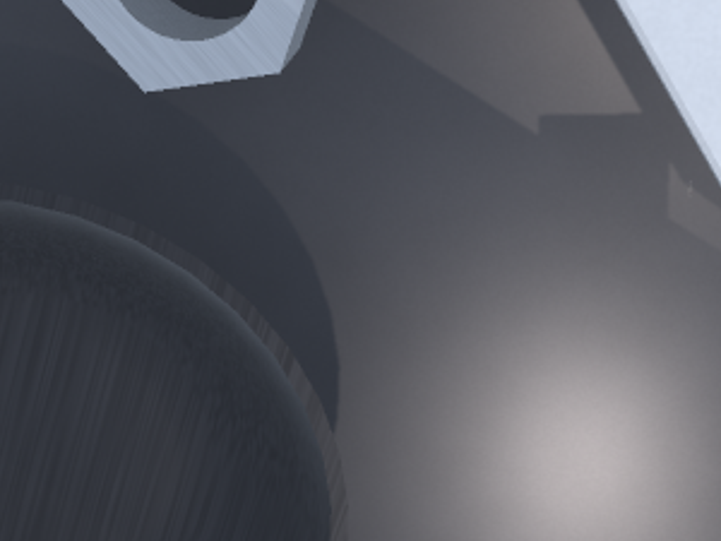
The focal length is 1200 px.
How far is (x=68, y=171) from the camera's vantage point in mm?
226

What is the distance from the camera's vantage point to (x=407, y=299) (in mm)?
229

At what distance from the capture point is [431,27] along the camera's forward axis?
0.685ft

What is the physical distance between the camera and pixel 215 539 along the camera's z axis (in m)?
0.246

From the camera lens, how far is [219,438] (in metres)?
0.238

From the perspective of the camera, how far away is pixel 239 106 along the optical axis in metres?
0.218

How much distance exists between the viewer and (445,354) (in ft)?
0.761
